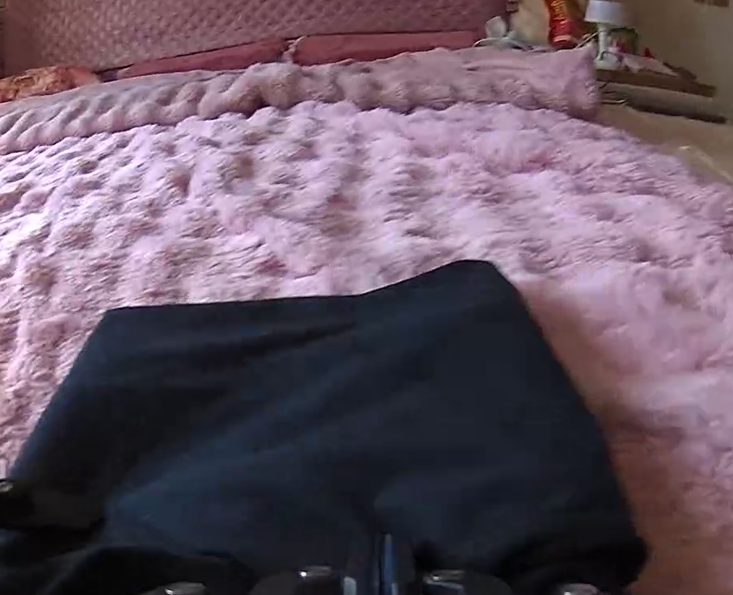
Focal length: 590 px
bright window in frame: no
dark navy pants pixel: (x=314, y=414)
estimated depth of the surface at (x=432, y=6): 192.1 cm
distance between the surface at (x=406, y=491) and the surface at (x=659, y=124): 116.8 cm
